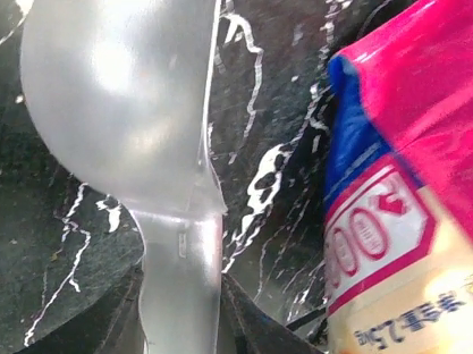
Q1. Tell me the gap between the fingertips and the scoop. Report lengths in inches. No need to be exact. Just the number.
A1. 3

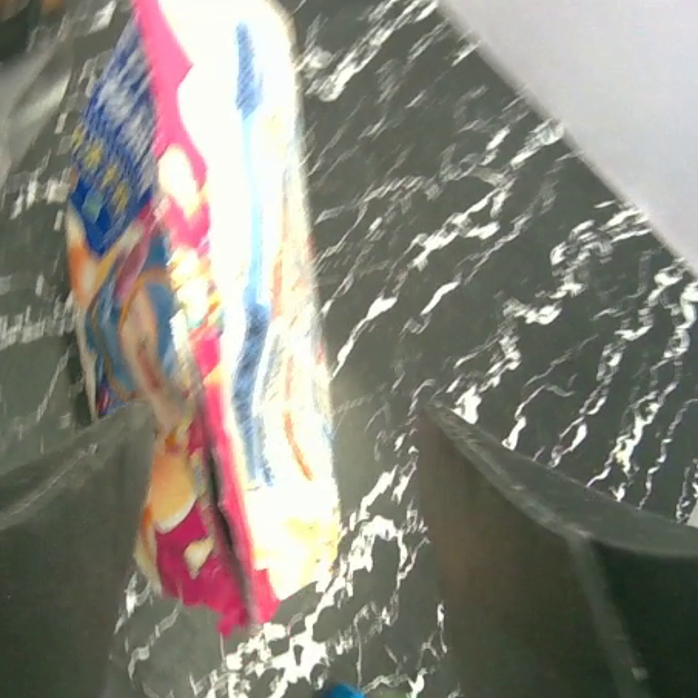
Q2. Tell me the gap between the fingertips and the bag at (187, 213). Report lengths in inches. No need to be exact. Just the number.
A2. 4

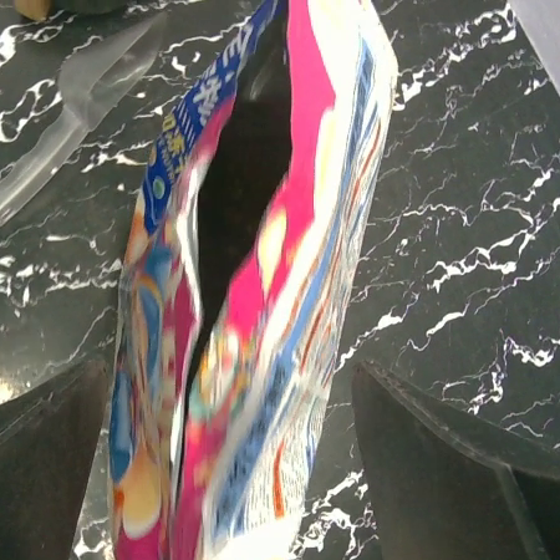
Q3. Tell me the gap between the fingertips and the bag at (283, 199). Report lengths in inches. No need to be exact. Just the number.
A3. 2

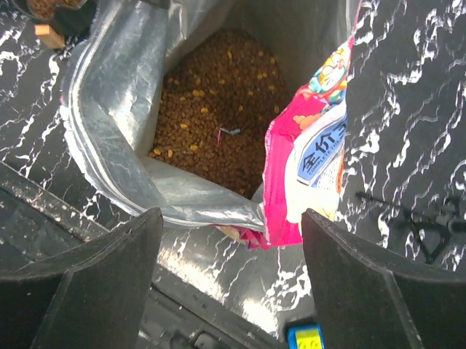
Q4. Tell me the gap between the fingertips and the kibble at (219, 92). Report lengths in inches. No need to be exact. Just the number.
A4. 10

